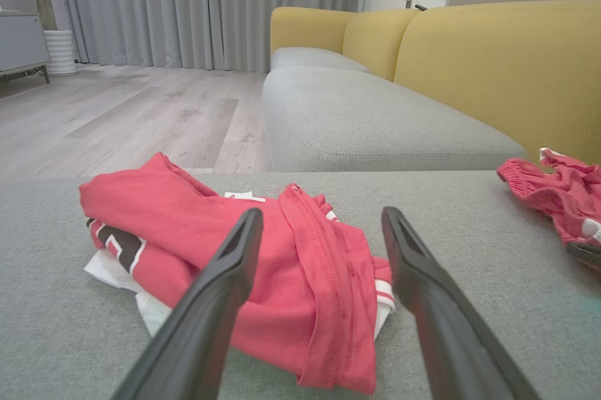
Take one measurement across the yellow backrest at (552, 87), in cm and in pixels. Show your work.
Actual size ≈ 35.6 cm
Edges: (540, 146), (570, 1)
Size in the image = sqrt((570 - 540)^2 + (146 - 1)^2) = 148 px
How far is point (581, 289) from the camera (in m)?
0.225
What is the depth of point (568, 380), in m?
0.165
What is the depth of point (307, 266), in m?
0.177
